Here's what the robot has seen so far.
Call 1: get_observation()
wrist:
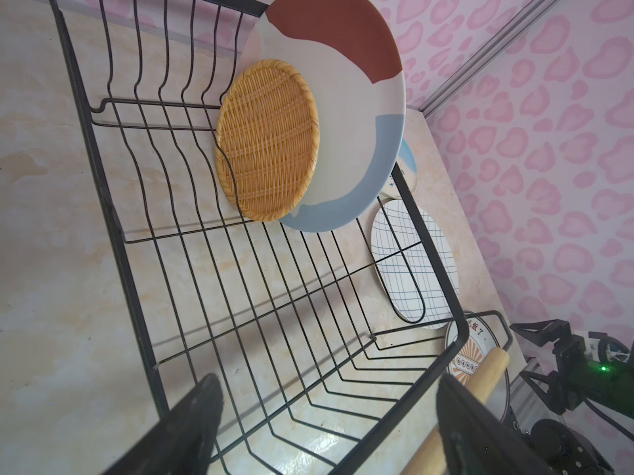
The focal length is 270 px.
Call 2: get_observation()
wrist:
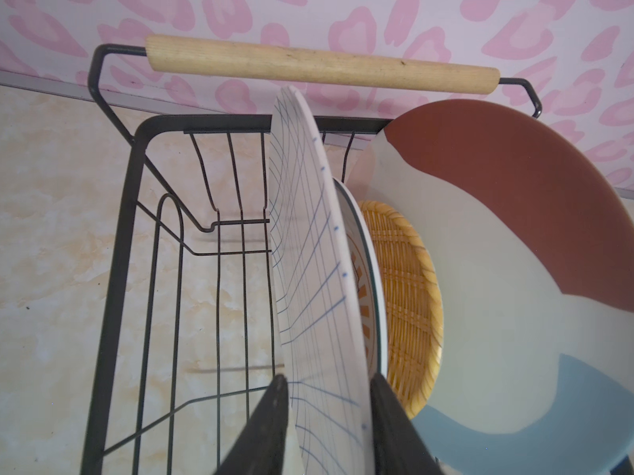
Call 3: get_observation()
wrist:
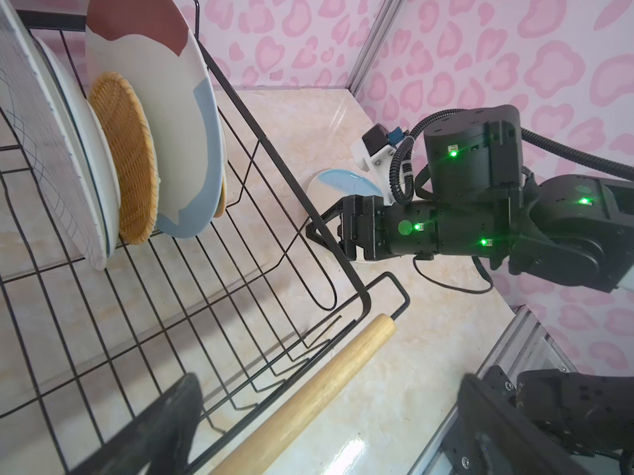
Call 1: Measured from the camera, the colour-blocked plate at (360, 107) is 27.9 centimetres away.
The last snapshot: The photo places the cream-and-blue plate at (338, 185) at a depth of 56.4 centimetres.
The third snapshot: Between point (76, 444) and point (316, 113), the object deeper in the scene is point (316, 113).
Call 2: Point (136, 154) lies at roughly 18.7 centimetres from the camera.
